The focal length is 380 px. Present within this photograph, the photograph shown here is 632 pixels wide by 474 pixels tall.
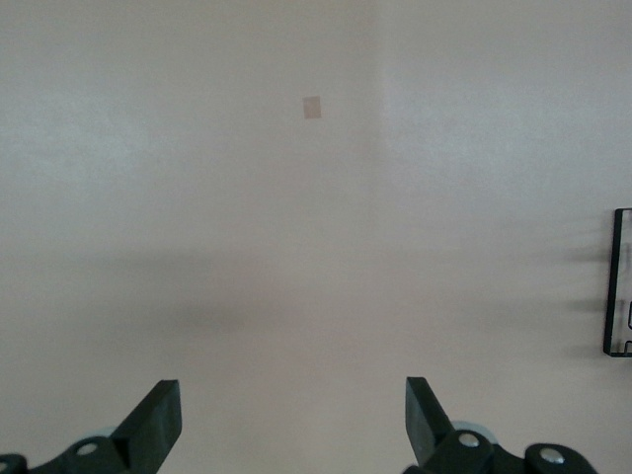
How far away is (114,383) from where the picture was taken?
59.3 cm

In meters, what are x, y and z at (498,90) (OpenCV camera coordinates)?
(0.253, -0.213, 0.536)

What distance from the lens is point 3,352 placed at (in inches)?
23.06

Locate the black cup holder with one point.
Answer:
[619, 284]

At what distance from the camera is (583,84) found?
53.5 cm

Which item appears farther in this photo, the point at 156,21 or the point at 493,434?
the point at 493,434

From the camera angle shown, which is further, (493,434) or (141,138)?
(493,434)

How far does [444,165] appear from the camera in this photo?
1.804 ft

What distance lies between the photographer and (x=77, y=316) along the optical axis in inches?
22.79

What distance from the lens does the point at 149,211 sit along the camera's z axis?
558 mm

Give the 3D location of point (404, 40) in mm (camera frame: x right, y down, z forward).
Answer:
(118, -278, 527)

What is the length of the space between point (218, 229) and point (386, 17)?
380 millimetres

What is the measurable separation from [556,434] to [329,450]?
1.188ft

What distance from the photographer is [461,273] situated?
570 millimetres

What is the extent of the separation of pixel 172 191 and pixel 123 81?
6.51 inches

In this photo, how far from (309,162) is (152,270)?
0.928 feet

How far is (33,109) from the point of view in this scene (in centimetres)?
53.9
